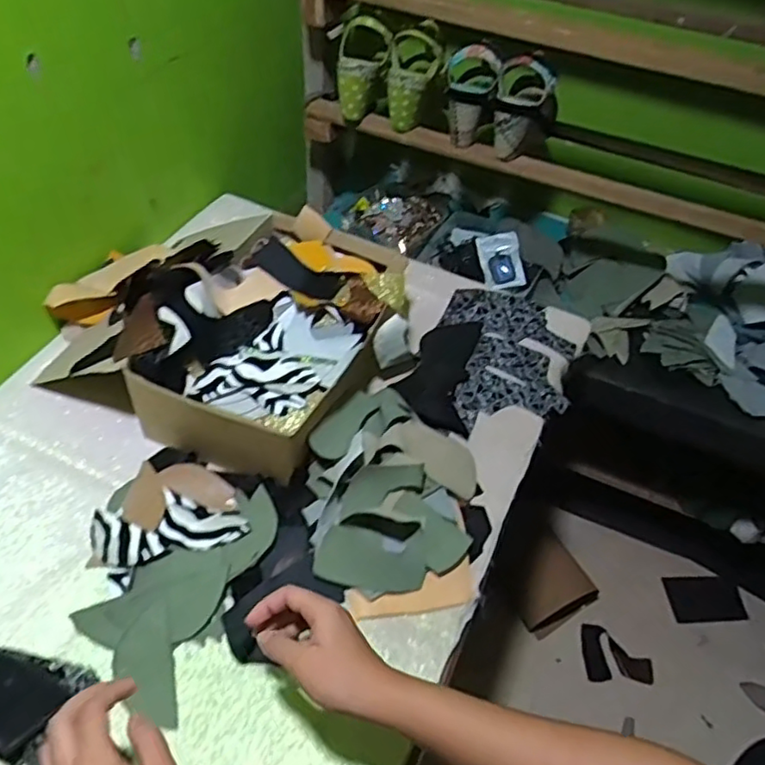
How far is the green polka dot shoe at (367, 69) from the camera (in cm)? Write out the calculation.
Edges: (370, 15), (350, 123)
Actual span across the line of sight ≈ 17.0 cm
Apparent span = √((370 − 350)² + (123 − 15)²) = 110 px
Focal length ≈ 640 px
Distance = focal length × actual span / apparent span = 640 × 17.0 / 110 = 98.9 cm
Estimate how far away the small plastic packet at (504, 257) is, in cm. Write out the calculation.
Edges: (494, 234), (505, 289)
Actual span across the line of sight ≈ 9.7 cm
Apparent span = √((505 − 494)² + (289 − 234)²) = 56 px
Distance = focal length × actual span / apparent span = 640 × 9.7 / 56 = 110.9 cm
